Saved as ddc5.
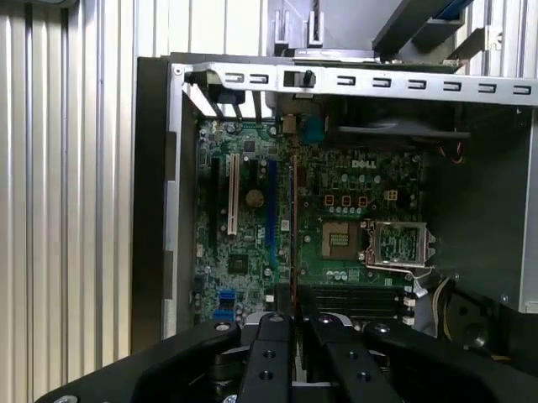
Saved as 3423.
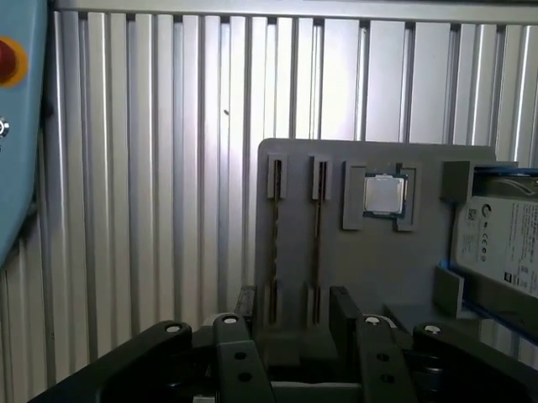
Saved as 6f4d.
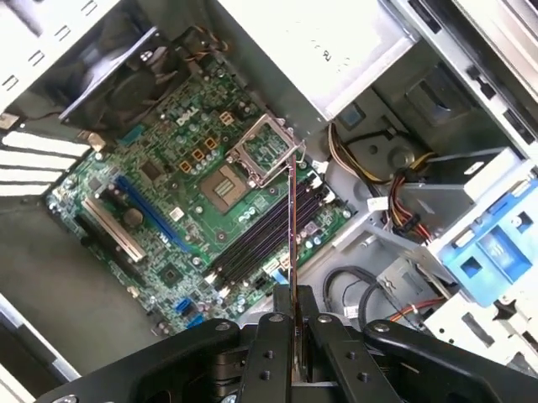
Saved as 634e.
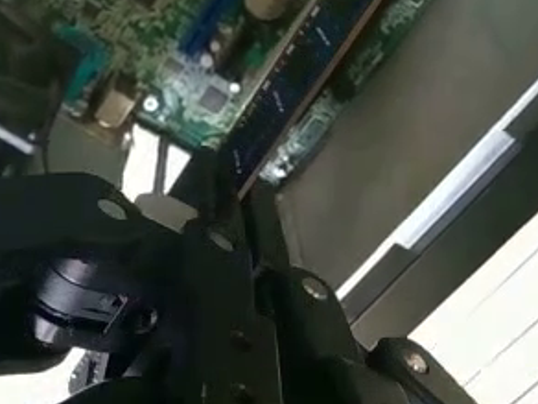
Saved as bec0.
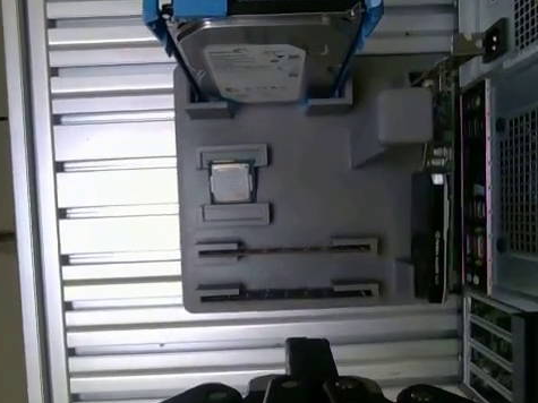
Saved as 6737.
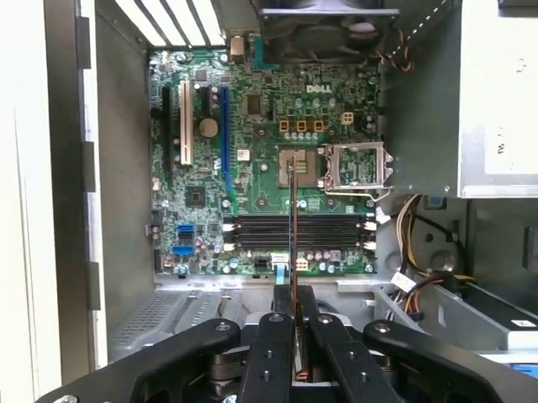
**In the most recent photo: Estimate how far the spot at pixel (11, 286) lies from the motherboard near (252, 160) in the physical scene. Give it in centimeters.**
About 32.2 centimeters

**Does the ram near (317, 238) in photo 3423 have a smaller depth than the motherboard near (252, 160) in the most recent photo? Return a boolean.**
True

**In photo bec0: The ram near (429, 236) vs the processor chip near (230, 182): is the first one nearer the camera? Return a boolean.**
True

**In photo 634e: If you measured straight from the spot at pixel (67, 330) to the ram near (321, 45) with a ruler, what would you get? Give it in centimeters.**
About 7.4 centimeters

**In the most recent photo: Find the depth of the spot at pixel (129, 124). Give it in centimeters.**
About 31.1 centimeters

